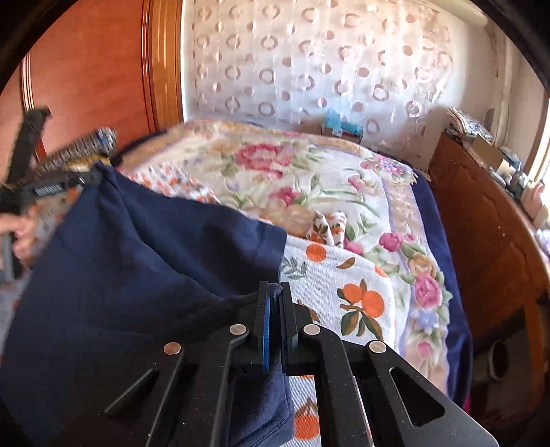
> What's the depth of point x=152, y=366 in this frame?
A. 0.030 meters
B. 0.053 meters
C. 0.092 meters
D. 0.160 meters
B
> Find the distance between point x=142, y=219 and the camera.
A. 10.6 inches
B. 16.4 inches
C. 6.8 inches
C
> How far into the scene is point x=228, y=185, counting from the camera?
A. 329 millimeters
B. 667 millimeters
B
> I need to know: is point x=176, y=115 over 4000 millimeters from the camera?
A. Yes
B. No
B
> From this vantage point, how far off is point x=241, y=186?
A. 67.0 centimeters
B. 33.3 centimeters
A
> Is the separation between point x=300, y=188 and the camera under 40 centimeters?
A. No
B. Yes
A
